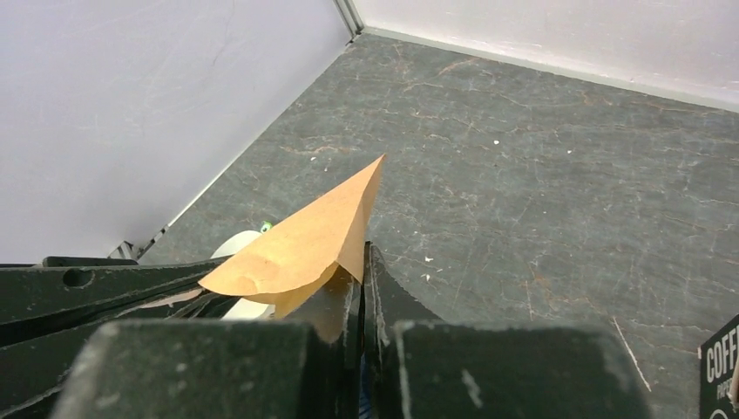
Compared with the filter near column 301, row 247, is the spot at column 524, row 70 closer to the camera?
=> no
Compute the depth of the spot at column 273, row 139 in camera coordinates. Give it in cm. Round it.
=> 78 cm
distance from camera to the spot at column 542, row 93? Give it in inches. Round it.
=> 22 in
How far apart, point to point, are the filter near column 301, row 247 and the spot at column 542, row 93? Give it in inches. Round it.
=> 22 in
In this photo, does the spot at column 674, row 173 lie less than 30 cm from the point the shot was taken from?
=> no
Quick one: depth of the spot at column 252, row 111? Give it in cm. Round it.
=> 86 cm
